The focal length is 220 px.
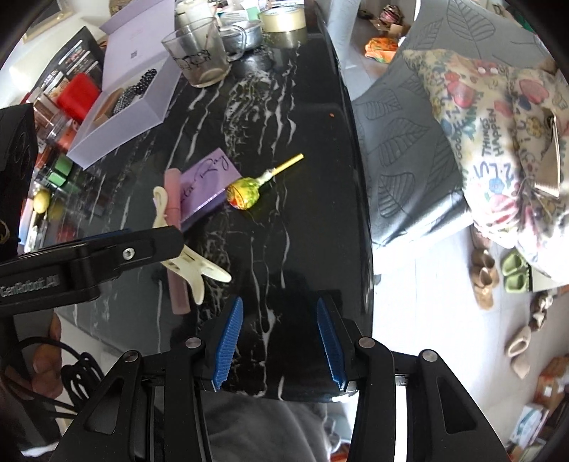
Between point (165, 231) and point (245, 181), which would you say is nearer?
point (165, 231)

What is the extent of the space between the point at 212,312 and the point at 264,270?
58 mm

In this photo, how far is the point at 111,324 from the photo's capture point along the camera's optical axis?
0.619ft

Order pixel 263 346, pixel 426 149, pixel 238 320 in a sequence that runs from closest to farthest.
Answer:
pixel 238 320
pixel 263 346
pixel 426 149

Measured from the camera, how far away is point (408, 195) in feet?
0.955

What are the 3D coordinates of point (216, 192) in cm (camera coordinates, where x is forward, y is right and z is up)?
(18.7, -5.6, 4.5)

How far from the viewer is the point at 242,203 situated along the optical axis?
0.176 meters

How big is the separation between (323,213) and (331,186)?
2.9cm

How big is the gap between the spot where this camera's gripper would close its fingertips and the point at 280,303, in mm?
41

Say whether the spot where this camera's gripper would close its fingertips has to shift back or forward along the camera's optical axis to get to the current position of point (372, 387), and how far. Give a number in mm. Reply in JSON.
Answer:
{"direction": "back", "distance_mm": 76}

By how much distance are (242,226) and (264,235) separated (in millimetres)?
23

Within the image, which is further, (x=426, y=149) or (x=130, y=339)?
(x=426, y=149)

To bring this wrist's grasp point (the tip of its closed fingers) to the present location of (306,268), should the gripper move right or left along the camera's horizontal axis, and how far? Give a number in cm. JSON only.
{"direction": "right", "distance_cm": 2.0}

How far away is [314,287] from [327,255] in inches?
1.08

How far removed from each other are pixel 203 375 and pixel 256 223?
142 mm

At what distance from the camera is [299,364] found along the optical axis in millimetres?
152

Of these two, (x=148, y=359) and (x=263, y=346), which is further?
(x=263, y=346)

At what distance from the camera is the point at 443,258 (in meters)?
0.813

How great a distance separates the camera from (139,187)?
9.19 inches

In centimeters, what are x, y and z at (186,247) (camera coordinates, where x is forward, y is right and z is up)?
(16.1, -7.3, -0.3)

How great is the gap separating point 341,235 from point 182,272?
0.424ft

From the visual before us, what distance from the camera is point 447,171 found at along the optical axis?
0.215m

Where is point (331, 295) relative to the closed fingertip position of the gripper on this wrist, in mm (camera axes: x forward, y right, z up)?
(35, 39, -4)

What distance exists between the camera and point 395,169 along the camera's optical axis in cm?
32.0

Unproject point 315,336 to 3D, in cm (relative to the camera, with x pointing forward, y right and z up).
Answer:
(15.7, 2.7, -7.2)

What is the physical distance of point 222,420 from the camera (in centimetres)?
14.6

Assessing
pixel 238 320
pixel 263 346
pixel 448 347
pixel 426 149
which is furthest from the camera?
pixel 448 347
